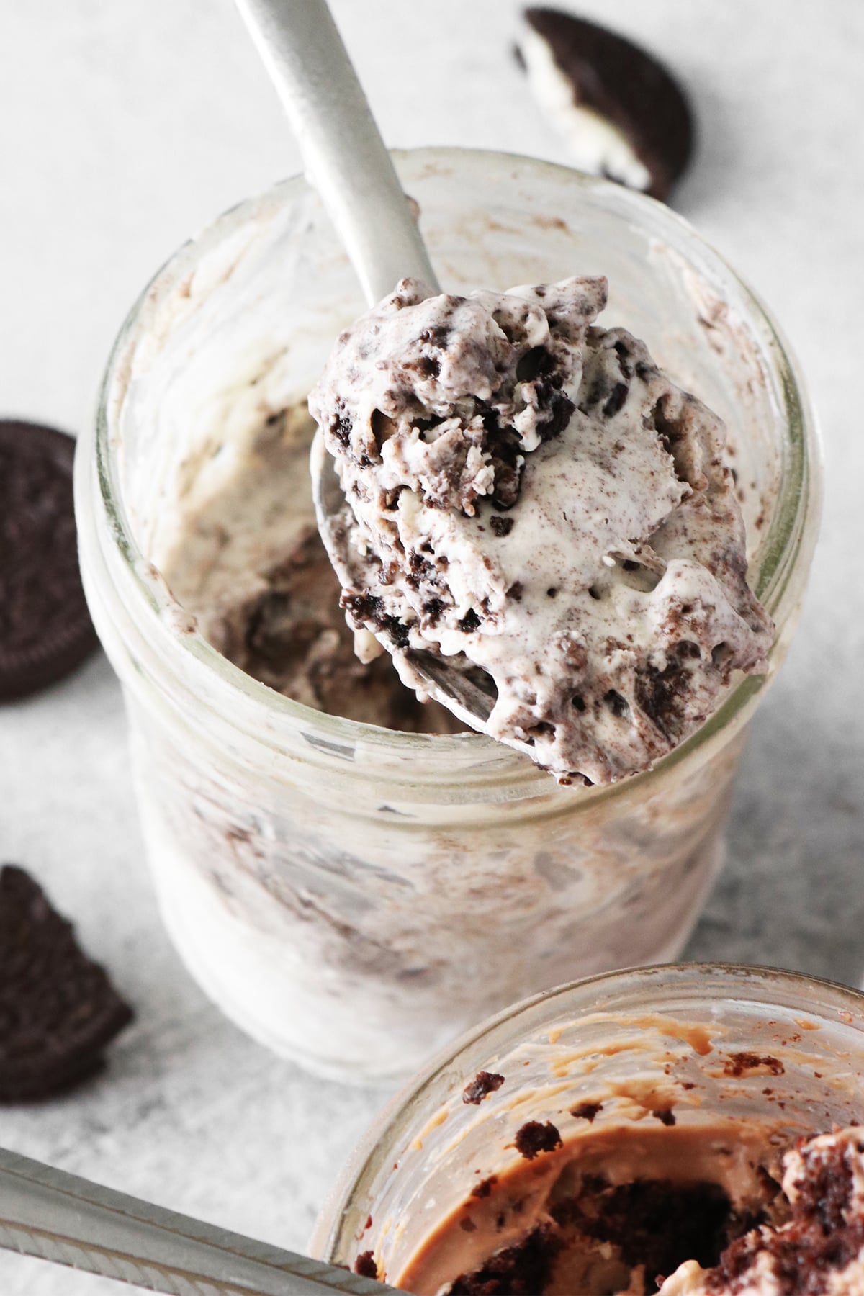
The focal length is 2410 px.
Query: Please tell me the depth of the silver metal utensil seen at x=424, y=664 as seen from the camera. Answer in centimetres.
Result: 26.9cm.
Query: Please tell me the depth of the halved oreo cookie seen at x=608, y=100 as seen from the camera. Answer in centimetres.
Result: 40.9cm.
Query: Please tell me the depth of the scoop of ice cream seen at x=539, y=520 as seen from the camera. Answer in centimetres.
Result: 25.8cm.
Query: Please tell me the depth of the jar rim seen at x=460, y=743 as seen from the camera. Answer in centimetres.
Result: 27.0cm.
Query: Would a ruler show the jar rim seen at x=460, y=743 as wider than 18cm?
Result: No.
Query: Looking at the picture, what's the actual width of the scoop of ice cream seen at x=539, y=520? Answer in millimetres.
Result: 44mm.
